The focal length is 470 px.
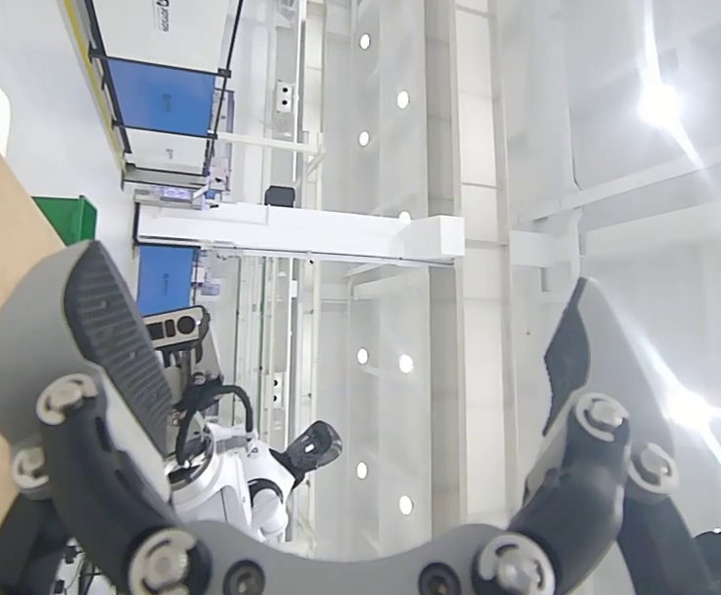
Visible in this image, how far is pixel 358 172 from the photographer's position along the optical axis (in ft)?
22.809

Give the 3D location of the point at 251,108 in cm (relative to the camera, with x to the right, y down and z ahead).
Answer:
(-150.9, -262.9, 618.1)

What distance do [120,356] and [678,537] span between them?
104mm

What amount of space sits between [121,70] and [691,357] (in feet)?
16.826

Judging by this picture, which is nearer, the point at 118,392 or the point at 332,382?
the point at 118,392

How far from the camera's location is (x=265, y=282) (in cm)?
707.0

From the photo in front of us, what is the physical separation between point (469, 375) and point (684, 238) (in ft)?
7.954

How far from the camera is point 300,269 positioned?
7094mm

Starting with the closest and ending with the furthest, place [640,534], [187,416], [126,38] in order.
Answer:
[640,534] < [187,416] < [126,38]

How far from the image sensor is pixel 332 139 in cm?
693.8

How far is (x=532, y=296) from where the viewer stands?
16.243 feet

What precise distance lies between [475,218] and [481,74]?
5.485ft

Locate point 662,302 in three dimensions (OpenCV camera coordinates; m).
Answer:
(2.458, 0.045, 3.845)

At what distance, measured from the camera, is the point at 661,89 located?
3.636 metres

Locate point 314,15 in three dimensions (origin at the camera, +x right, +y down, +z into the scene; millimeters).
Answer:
(-694, -4317, 6680)

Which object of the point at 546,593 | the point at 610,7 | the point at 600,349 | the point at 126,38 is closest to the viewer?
the point at 546,593

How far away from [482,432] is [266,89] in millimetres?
5203

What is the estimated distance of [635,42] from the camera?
378.0 centimetres

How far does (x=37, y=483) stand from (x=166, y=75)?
14.412 feet

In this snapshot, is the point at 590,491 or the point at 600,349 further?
the point at 600,349

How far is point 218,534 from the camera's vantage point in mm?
65

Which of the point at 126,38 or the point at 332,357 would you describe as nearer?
the point at 126,38

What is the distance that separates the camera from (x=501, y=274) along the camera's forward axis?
529.9cm
